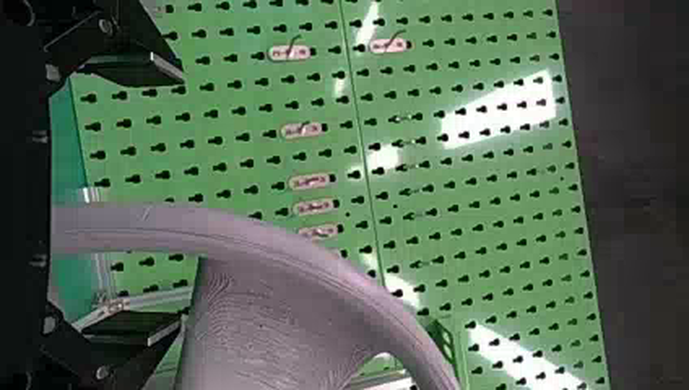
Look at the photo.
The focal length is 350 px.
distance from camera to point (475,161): 74.5 cm
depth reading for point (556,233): 78.2 cm
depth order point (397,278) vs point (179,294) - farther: Point (397,278)
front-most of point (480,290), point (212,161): Point (212,161)
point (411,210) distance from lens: 71.6 cm
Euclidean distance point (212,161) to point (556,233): 74.7 cm
